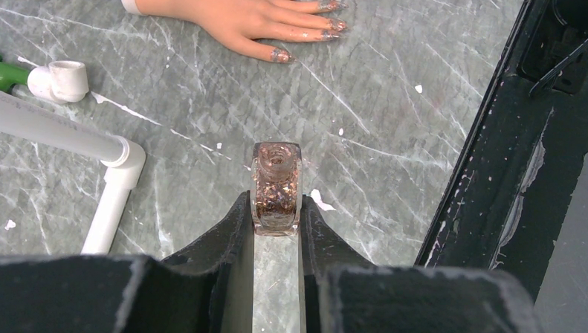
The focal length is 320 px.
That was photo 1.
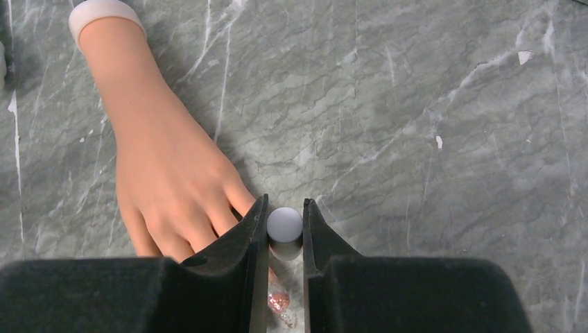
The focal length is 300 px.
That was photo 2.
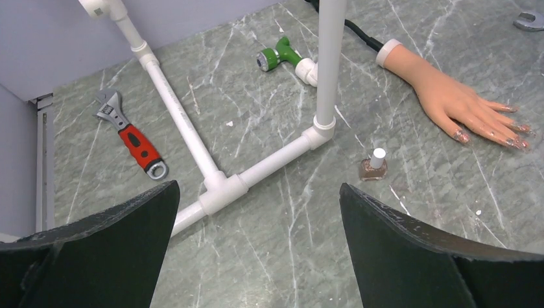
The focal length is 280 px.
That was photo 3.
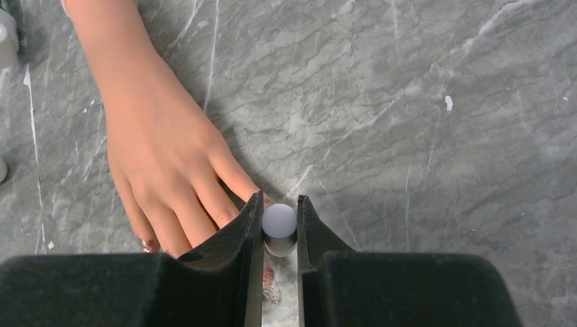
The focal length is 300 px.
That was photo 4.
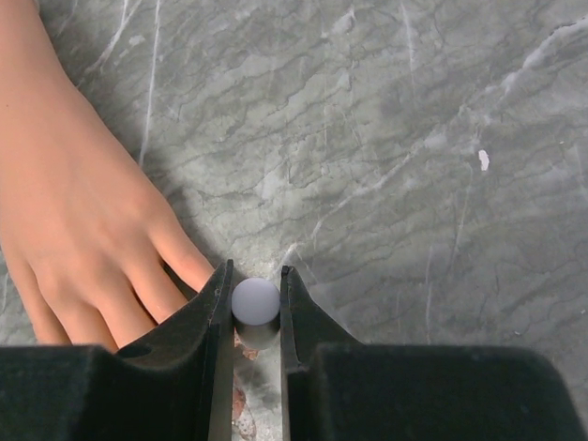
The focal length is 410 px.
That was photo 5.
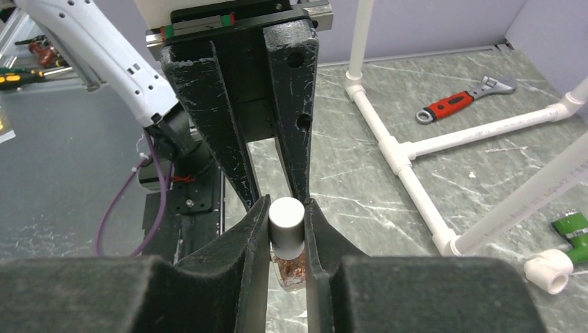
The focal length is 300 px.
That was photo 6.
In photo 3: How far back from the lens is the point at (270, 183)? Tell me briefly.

Maybe 436 millimetres.

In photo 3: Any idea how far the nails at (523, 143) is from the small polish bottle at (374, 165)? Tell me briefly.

roughly 225 millimetres

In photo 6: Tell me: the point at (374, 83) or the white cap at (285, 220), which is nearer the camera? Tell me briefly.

The white cap at (285, 220) is nearer.

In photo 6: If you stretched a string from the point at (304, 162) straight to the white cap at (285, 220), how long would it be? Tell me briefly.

Best guess: 41 millimetres.

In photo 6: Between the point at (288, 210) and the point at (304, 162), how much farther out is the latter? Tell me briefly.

By about 29 millimetres.

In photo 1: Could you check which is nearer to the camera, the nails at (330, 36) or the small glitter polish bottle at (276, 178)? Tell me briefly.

It's the small glitter polish bottle.

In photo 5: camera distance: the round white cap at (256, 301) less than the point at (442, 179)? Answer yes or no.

yes

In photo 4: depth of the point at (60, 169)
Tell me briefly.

Around 259 millimetres.

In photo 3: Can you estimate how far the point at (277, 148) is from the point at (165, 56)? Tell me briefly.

Straight line: 343 millimetres.

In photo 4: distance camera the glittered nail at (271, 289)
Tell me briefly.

I'd say 185 millimetres.

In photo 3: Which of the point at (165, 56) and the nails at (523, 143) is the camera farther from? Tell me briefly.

The point at (165, 56) is further away.

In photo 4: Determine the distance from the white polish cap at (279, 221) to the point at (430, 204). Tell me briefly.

That's roughly 86 millimetres.

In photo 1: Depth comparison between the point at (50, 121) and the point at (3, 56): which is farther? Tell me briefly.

The point at (3, 56) sits farther back.

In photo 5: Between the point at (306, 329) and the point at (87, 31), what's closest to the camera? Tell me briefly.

The point at (306, 329) is the nearer one.

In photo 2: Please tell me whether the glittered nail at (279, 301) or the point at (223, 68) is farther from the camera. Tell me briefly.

The point at (223, 68) sits farther back.

